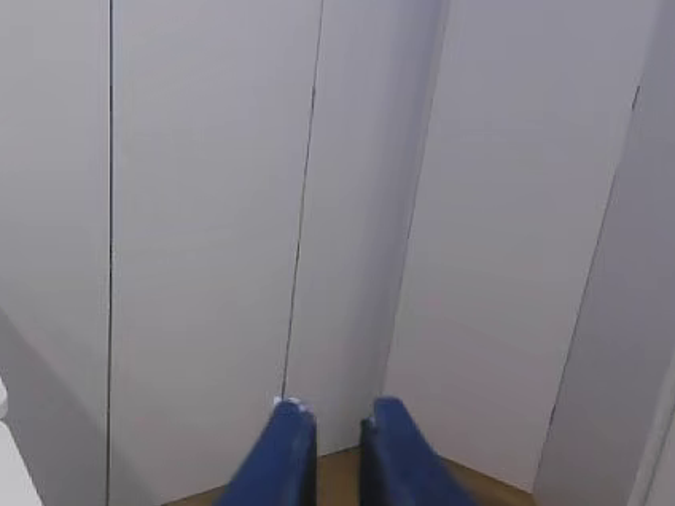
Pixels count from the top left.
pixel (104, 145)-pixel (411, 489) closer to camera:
Pixel (411, 489).
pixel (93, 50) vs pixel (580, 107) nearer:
Pixel (93, 50).
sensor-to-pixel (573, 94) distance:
1.4 m.
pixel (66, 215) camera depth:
1.3 m.
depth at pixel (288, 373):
1.7 m.
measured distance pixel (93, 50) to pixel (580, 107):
0.9 m.
